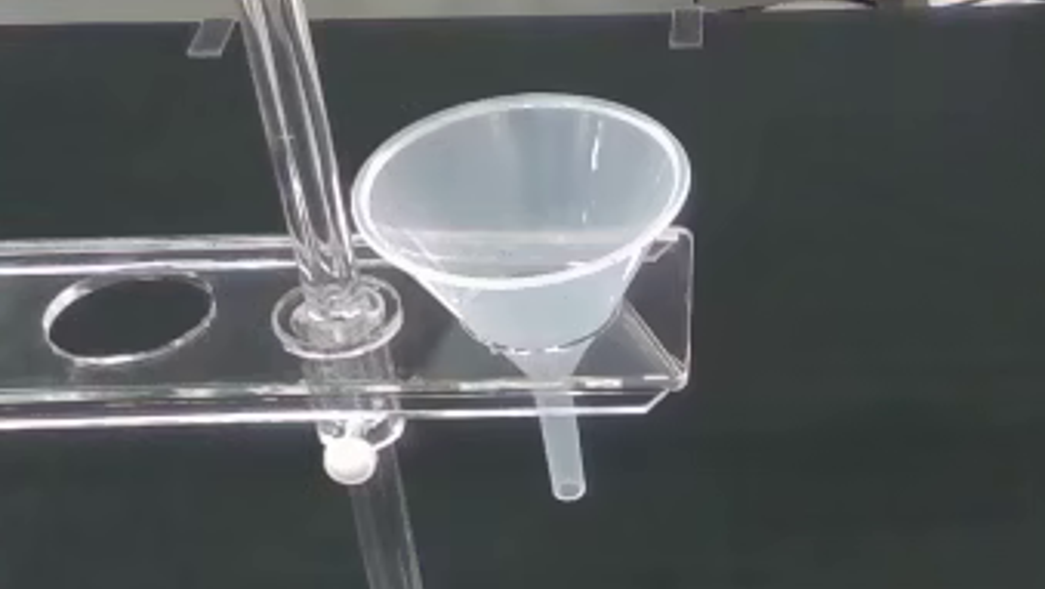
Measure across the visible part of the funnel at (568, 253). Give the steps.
Real span ≈ 7.4 cm
Endpoints: (466, 331), (687, 163)
Span in the image = √((687 - 466)² + (331 - 163)²) = 278 px
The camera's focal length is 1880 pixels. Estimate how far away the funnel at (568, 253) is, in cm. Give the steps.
Distance = focal length · real span / span in the image = 1880 · 7.4 / 278 = 50.0 cm
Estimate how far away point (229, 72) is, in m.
1.004
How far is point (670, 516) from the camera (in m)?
0.737
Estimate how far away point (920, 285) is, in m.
0.856
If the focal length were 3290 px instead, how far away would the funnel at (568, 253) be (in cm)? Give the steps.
Distance = focal length · real span / span in the image = 3290 · 7.4 / 278 = 87.6 cm
